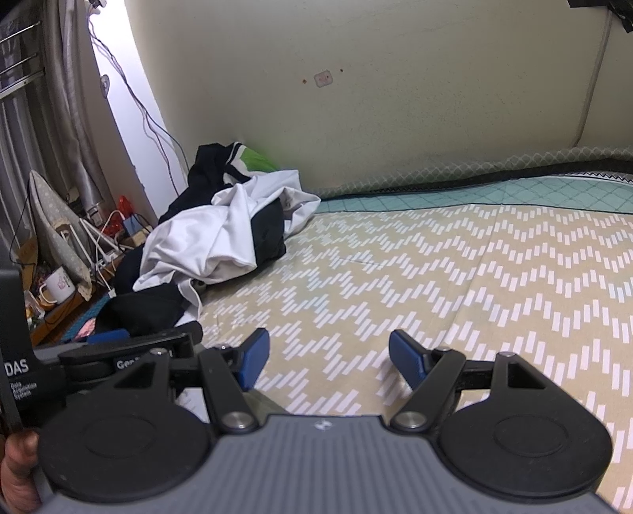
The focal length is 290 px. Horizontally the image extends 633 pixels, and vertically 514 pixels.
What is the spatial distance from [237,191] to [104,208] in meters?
0.936

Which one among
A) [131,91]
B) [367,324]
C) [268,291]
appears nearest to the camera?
[367,324]

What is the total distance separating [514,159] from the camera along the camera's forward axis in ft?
1.044

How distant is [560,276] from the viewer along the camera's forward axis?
16.0 cm

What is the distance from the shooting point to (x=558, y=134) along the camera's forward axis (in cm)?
27.7

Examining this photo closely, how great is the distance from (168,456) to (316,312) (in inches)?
8.86

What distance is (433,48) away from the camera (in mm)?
307

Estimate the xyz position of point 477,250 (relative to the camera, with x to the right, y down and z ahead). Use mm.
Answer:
(140, -14, 241)

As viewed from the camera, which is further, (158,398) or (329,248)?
(329,248)

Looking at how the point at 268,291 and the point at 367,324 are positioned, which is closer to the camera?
the point at 367,324

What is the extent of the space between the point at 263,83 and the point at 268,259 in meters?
0.367

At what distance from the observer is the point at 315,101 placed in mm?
456

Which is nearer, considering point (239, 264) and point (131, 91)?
point (239, 264)

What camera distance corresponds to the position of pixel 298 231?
1.459ft

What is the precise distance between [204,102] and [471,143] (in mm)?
591

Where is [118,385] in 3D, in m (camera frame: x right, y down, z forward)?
(-0.058, 0.034, 0.062)

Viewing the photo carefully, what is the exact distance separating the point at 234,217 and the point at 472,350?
323 mm

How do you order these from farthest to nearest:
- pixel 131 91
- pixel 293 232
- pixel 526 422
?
pixel 131 91 → pixel 293 232 → pixel 526 422

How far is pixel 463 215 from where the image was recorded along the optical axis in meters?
0.303

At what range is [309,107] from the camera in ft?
1.535

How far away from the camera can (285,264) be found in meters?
0.367

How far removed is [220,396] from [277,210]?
350mm

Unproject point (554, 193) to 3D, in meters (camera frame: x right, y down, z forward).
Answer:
(0.270, -0.086, 0.257)
